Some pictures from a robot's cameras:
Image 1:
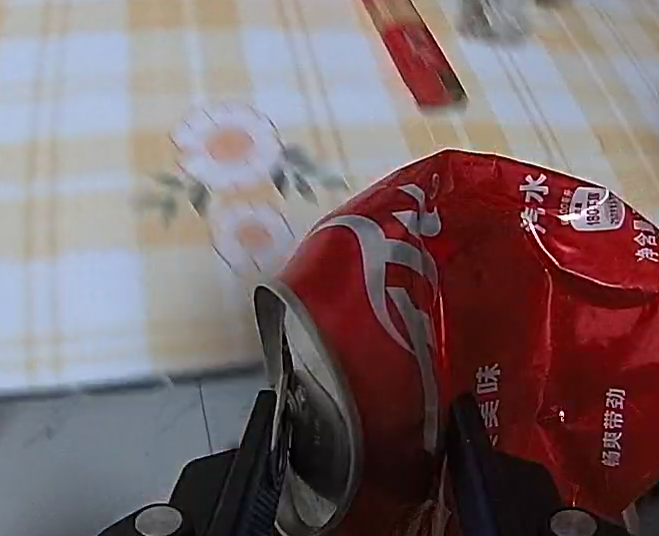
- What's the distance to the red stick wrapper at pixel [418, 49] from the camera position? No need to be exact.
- ~253 millimeters
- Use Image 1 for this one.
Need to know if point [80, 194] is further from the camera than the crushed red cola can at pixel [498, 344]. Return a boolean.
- true
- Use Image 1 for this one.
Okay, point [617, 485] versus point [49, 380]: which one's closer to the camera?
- point [617, 485]
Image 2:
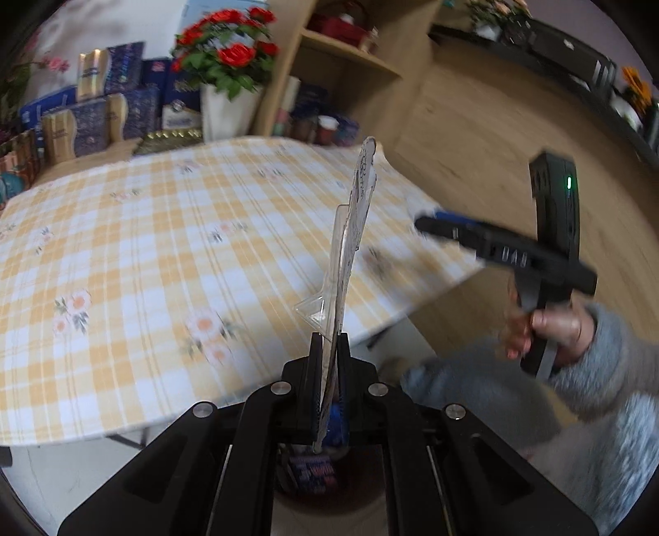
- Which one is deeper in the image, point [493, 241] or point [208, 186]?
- point [208, 186]
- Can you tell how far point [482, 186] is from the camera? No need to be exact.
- ~673 millimeters
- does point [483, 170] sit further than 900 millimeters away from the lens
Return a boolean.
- false
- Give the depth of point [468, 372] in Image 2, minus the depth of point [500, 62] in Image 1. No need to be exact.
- 88 millimeters
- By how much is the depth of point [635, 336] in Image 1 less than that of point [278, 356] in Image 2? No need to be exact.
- 137 millimeters
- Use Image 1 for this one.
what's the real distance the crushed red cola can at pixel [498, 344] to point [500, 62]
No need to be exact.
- ~209 millimeters
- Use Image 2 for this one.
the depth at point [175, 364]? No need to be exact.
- ~200 millimeters
